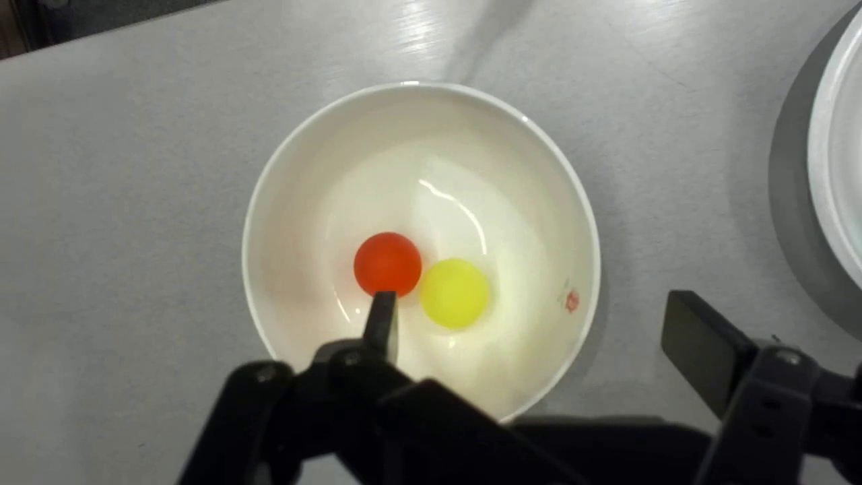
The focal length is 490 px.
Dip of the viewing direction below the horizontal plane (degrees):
79 degrees
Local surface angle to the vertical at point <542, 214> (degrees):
27 degrees
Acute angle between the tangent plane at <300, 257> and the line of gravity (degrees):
22 degrees
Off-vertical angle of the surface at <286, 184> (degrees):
20 degrees
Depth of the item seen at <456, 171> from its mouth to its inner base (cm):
6.7 cm
